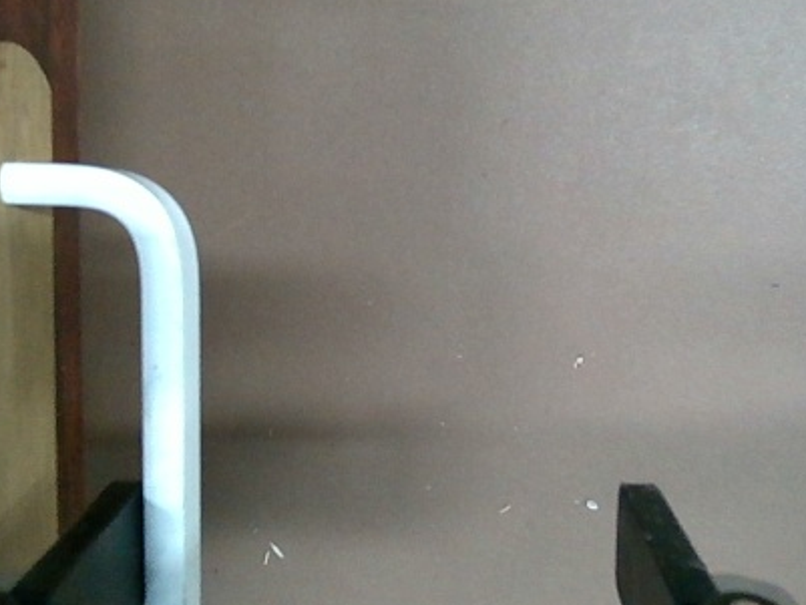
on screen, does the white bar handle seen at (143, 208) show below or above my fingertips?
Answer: Above
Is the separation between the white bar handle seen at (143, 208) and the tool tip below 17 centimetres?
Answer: Yes
